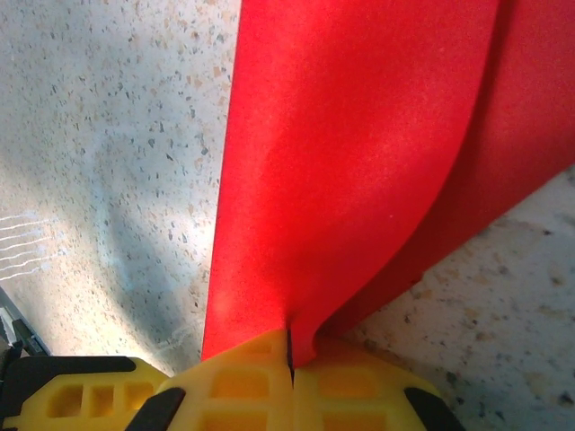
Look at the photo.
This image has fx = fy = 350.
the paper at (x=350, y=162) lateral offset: Right by 1 centimeter.
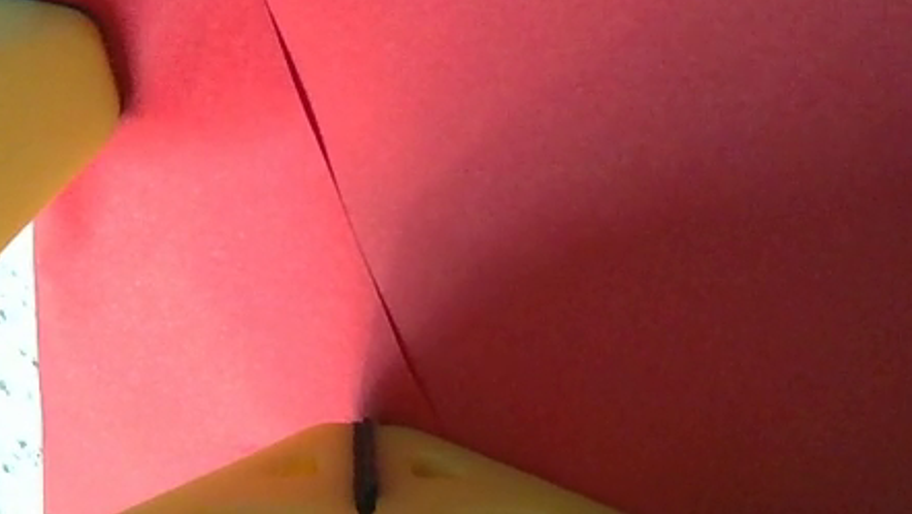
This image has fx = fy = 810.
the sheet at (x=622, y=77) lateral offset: Right by 2 centimeters.
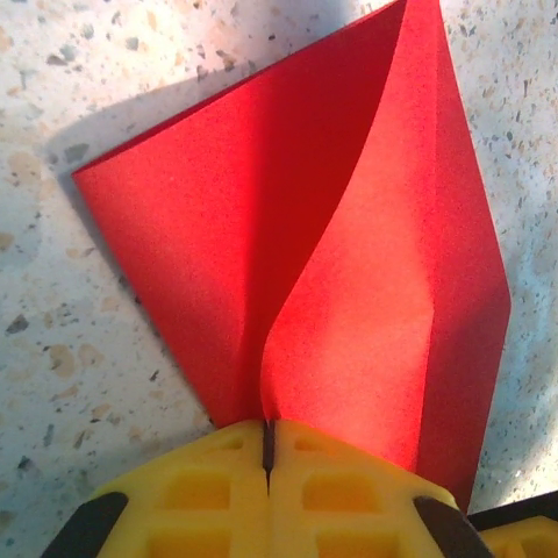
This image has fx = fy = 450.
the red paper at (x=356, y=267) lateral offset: Right by 2 centimeters.
